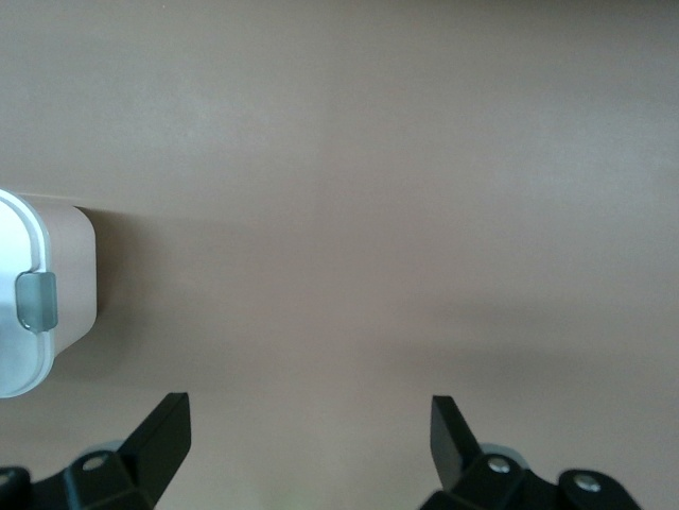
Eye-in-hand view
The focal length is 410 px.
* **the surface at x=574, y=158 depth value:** 56.2 centimeters
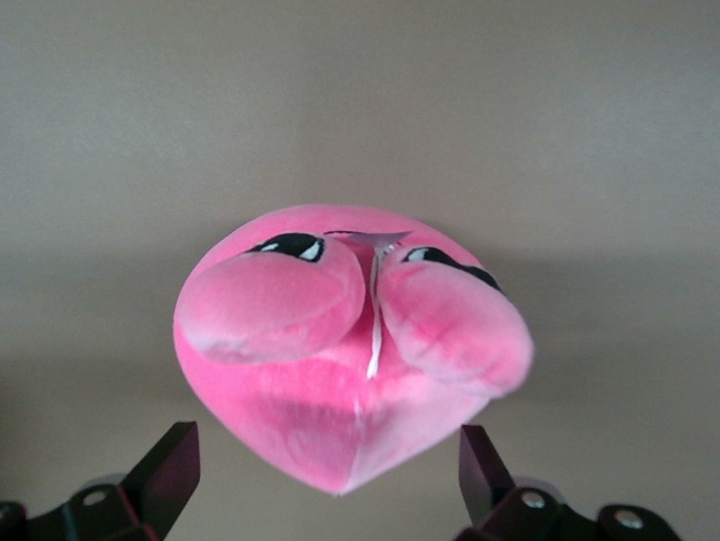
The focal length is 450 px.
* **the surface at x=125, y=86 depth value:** 29.2 centimeters
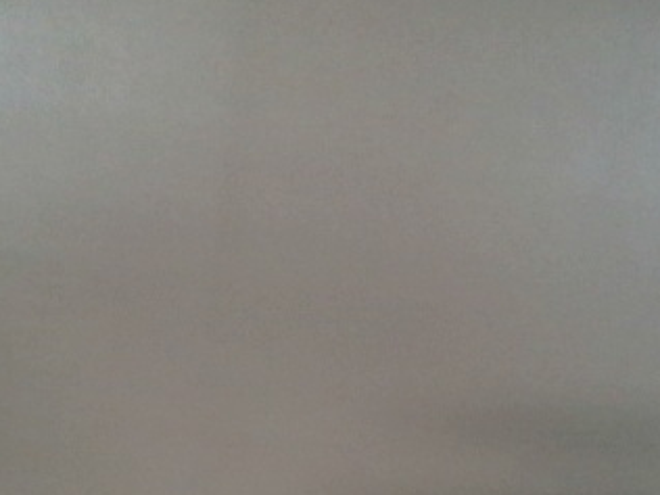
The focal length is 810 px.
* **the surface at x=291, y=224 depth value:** 57.6 centimeters
